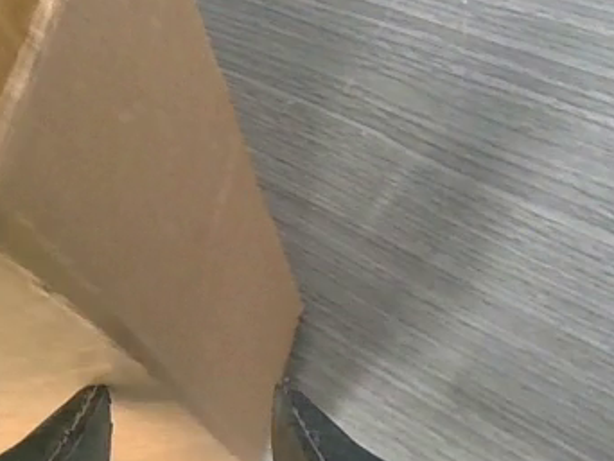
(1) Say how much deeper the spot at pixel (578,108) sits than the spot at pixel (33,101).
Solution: Around 5.9 inches deeper.
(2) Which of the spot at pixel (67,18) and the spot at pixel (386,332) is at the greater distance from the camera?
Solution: That's the spot at pixel (386,332).
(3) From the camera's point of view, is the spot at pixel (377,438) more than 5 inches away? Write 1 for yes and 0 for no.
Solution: 1
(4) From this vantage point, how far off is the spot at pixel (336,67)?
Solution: 11.0 inches from the camera.
